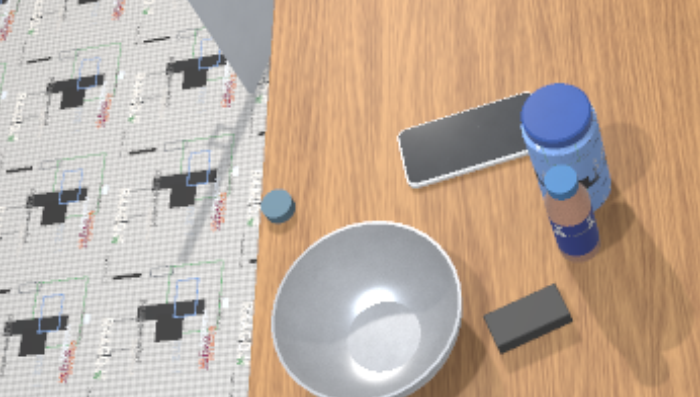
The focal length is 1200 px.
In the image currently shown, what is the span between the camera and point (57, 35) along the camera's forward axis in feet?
9.22

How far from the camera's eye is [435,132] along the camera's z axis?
1301 millimetres

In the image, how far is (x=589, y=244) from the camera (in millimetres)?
1159

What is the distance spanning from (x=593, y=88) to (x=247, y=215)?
4.020 ft

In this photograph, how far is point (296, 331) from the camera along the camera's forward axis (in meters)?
1.20

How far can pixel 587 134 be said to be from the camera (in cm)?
110.3

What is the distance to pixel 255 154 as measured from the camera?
2471 millimetres

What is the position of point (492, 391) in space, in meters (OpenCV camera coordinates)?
(0.137, 0.185, 1.147)

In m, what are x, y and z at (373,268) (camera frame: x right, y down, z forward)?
(0.024, 0.071, 1.227)

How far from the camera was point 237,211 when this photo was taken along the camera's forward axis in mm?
2415

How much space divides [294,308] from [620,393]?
0.33m

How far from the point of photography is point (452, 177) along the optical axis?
1275 mm

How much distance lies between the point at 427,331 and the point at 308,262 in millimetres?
138
